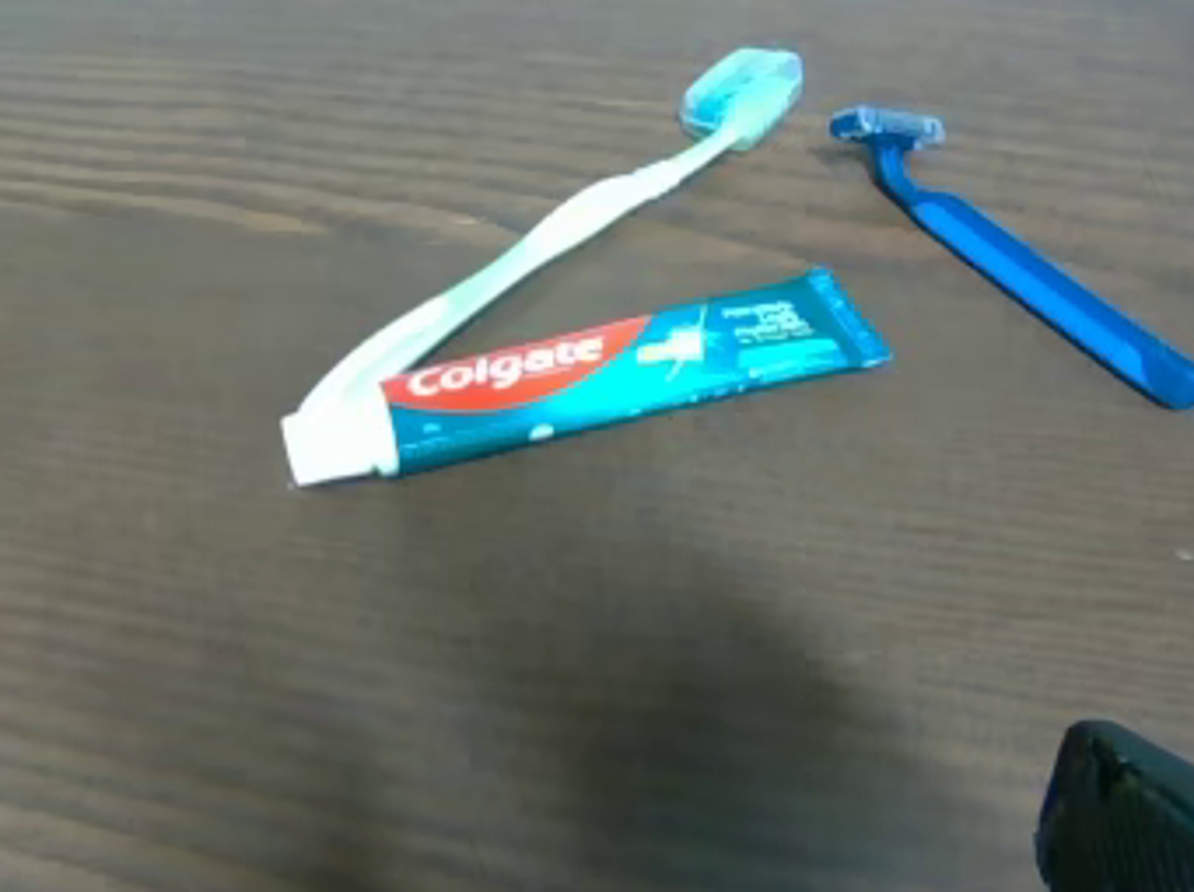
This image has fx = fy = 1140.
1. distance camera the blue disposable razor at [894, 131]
0.324 metres
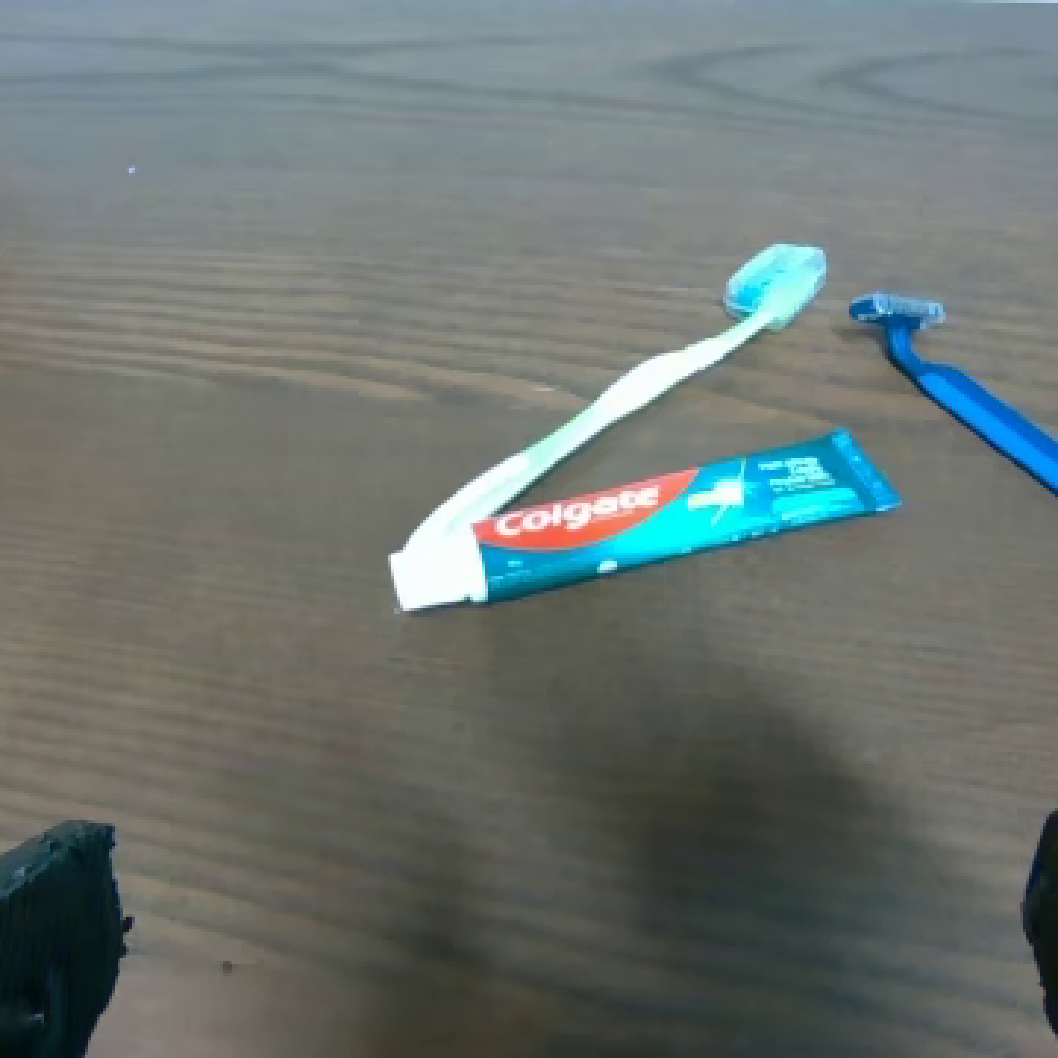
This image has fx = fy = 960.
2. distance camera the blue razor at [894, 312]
0.324 metres
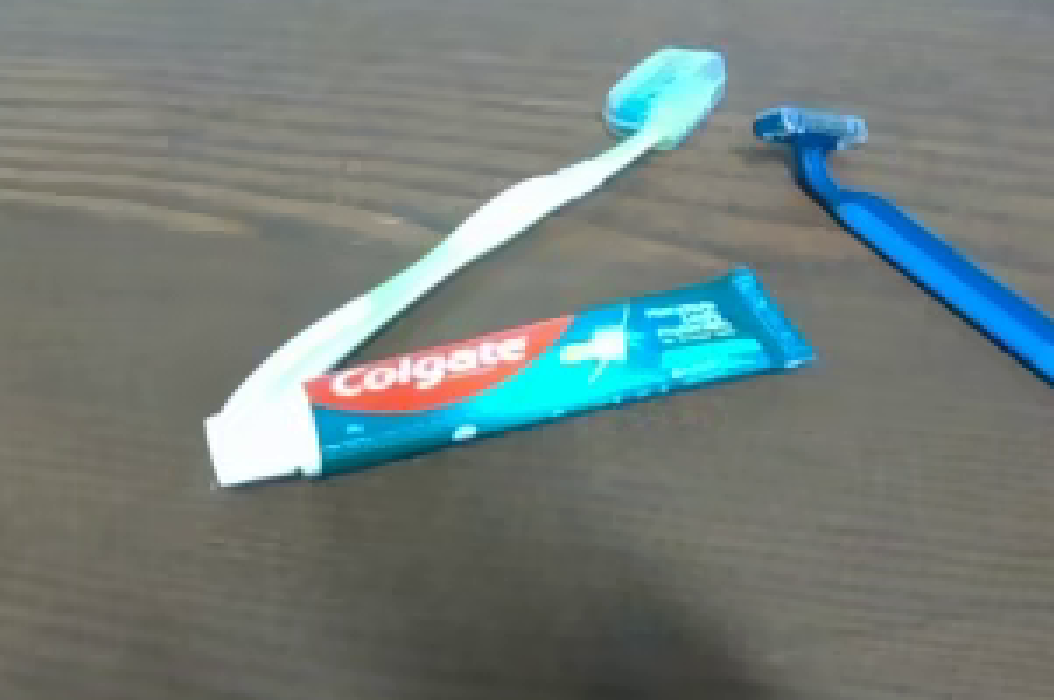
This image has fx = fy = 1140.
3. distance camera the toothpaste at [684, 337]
0.275 metres
